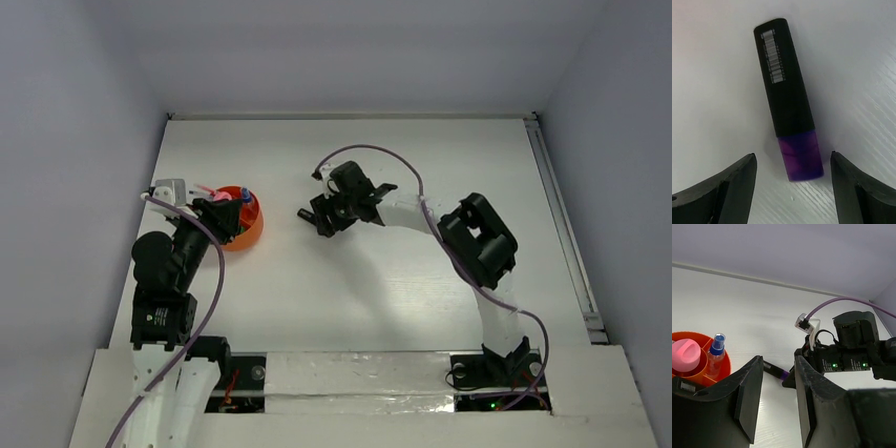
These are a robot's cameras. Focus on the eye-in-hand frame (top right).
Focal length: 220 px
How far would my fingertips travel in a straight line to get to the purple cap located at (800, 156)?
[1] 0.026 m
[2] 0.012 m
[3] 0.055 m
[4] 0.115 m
[2]
